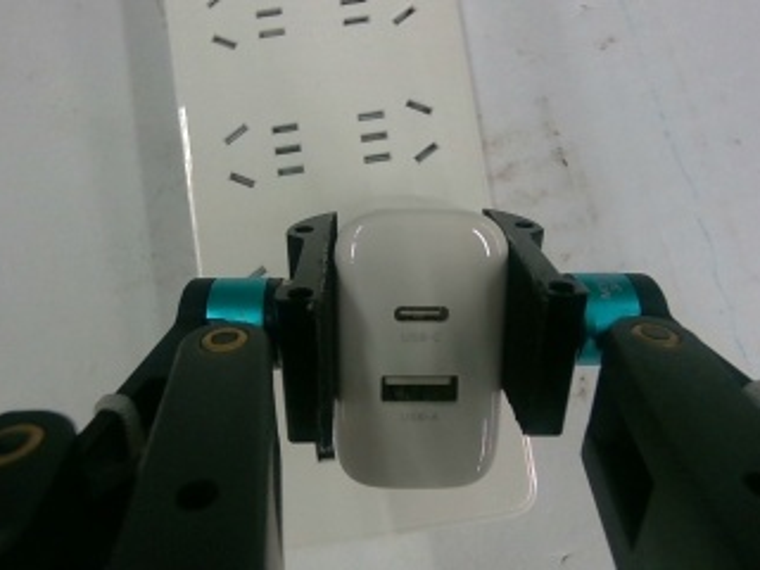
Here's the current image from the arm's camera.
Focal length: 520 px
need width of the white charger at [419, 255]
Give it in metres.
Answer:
0.029 metres
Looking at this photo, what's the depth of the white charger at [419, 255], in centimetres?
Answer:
9.0 centimetres
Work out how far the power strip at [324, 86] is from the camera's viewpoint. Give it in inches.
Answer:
5.9 inches
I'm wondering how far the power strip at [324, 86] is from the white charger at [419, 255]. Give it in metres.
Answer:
0.083 metres
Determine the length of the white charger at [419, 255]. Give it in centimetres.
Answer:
5.4 centimetres
